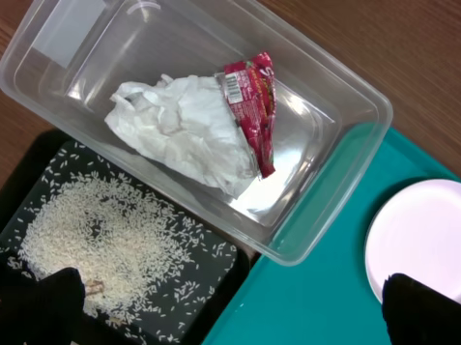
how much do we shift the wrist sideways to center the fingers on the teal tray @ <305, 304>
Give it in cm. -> 9 centimetres to the right
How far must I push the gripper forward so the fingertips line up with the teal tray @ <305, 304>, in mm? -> 216 millimetres
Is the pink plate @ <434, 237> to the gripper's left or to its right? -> right
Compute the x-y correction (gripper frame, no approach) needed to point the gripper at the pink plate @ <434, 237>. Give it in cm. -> 26 centimetres to the right, 18 centimetres down
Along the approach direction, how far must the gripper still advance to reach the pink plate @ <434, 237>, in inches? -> 10 inches
